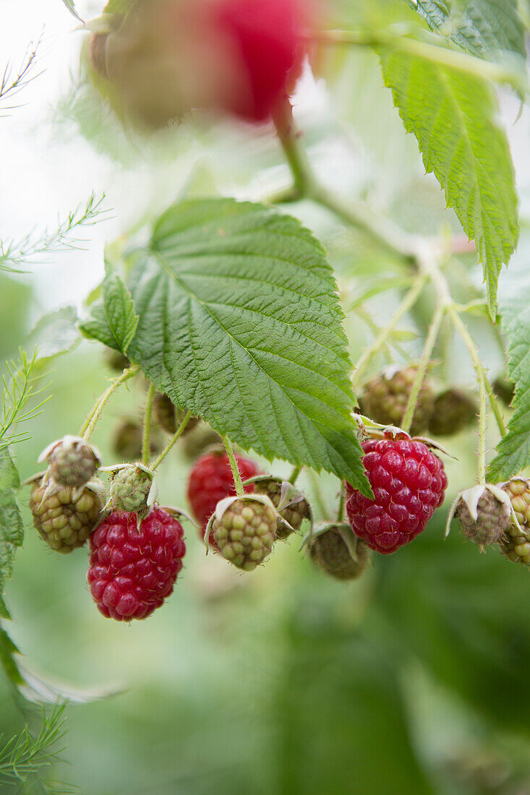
Is the width of the ripe red raspberry at pixel (395, 493) above 4.4 cm?
Answer:
nope
Would you mind estimating how wide the unripe green raspberry at pixel (63, 514) is?
Answer:
about 1.3 cm
